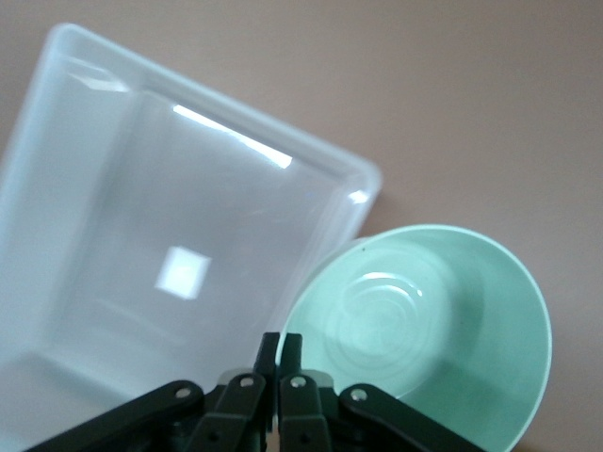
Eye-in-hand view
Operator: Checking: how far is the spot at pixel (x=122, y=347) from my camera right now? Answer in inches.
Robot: About 14.3 inches.
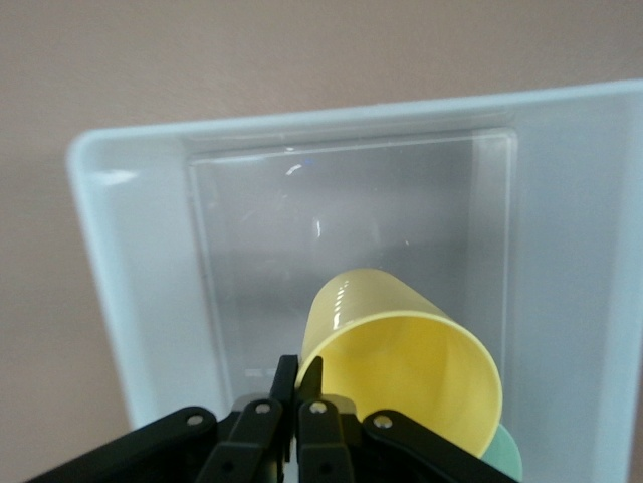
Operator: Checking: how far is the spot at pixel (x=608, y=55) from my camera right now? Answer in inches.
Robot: About 9.4 inches.
